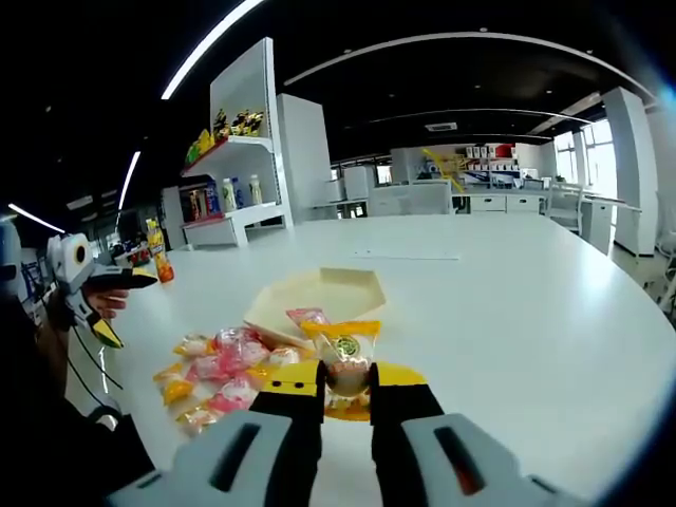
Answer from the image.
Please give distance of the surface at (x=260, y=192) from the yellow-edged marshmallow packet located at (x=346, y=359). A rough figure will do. 123 centimeters.
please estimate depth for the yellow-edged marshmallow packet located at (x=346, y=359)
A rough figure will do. 10 centimeters.
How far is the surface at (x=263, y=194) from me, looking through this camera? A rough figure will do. 118 centimeters.
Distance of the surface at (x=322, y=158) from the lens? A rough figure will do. 330 centimeters.
